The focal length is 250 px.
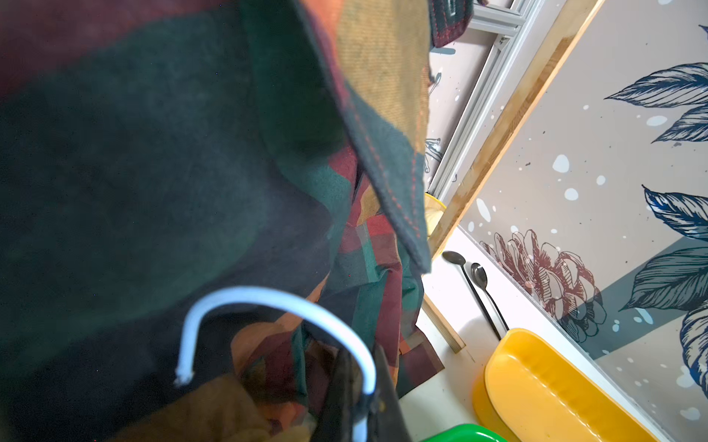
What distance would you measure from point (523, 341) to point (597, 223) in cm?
26.8

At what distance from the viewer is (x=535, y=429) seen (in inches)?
15.02

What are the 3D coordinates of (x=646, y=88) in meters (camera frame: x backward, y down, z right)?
(-0.399, -0.198, 0.466)

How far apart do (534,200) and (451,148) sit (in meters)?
0.241

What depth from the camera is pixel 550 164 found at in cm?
53.5

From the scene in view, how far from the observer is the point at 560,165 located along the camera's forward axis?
0.518 metres

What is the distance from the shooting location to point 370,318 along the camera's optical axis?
1.152 ft

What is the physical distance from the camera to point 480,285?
54.9 centimetres

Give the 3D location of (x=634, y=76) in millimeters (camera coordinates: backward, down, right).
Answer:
(-408, -220, 457)

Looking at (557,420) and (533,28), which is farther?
(533,28)

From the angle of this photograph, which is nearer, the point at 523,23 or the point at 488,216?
the point at 523,23

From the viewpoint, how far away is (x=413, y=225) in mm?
67

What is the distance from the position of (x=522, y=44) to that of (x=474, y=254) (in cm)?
44.2

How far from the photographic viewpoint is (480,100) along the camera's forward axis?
1.992ft

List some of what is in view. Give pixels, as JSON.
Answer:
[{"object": "hanger", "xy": [266, 298]}]

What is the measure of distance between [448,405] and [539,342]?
0.183 metres

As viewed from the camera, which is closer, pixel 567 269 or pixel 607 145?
pixel 607 145

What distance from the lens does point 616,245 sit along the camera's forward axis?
47.4 centimetres
